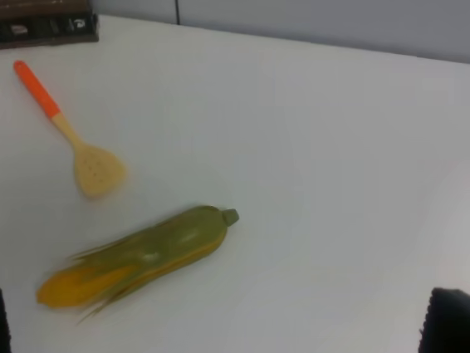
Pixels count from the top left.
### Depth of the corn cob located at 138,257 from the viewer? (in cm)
Approx. 46.7 centimetres

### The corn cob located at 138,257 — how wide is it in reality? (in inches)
Approx. 1.9 inches

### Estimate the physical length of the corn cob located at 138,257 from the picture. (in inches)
Approx. 7.8 inches

